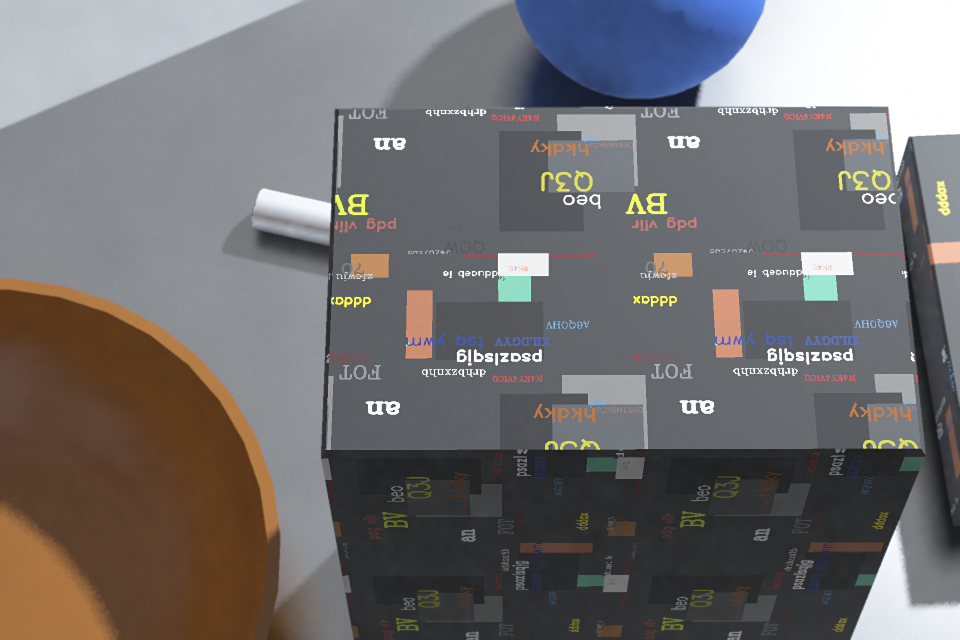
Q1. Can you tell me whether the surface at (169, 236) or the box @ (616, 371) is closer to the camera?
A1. the box @ (616, 371)

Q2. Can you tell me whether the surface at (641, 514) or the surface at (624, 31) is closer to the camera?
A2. the surface at (641, 514)

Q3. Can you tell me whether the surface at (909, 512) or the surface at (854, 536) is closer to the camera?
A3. the surface at (854, 536)

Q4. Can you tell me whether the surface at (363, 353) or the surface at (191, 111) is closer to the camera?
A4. the surface at (363, 353)

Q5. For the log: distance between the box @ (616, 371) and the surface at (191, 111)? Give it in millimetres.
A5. 258 mm

